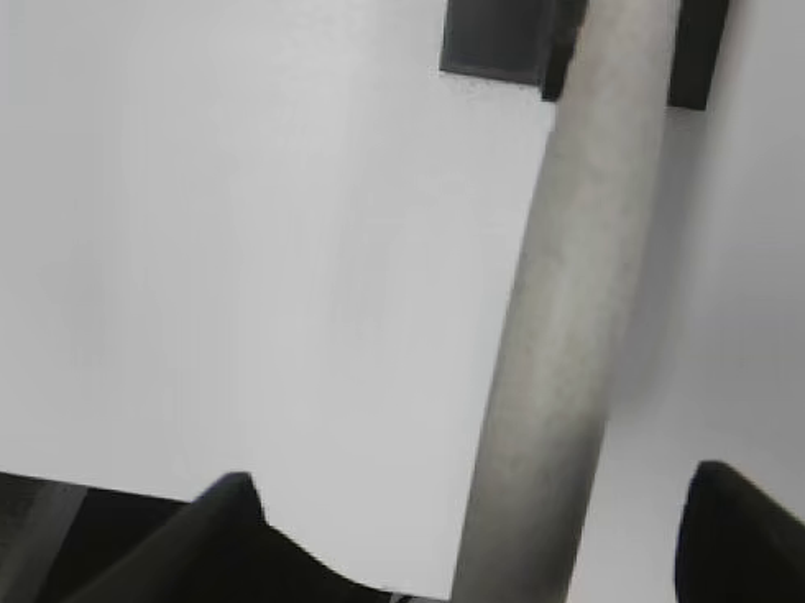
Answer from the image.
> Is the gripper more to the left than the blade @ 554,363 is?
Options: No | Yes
Yes
